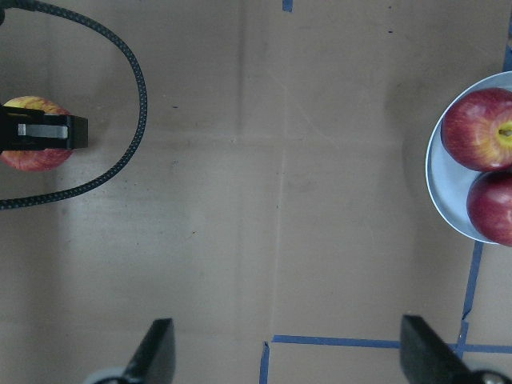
Q: How far must the fingertips go to be at the apple @ [477, 123] in cm? Use a full sentence.
A: The straight-line distance between the gripper tips and the apple @ [477, 123] is 28.1 cm.
